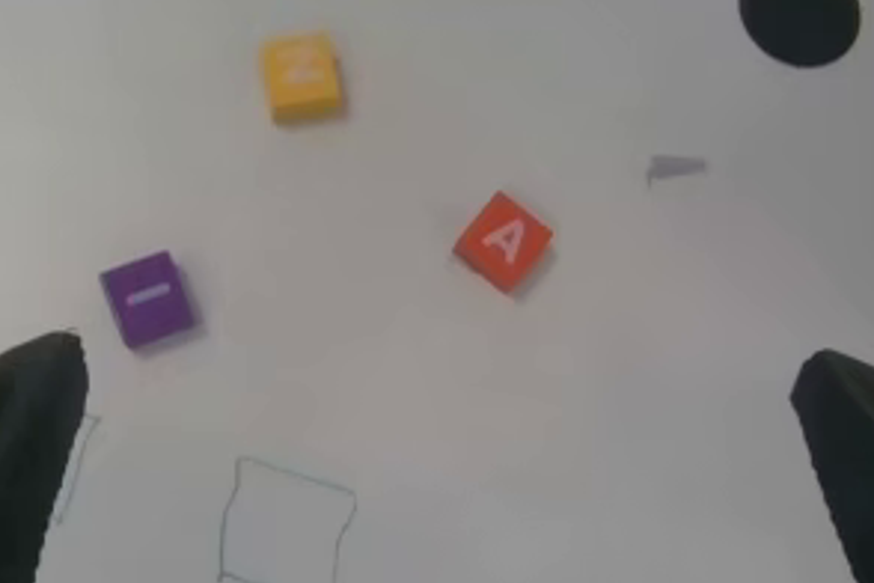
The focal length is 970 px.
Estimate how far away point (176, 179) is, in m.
0.409
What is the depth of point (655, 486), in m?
0.408
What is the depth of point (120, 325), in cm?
38.3
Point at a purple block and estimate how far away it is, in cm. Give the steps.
Position in the image: (144, 284)
Edges: (135, 263), (163, 339)
Span in the image = √((163 − 135)² + (339 − 263)²) = 81 px
Physical span ≈ 3.2 cm
Depth = focal length × physical span / span in the image = 970 × 3.2 / 81 = 38.3 cm
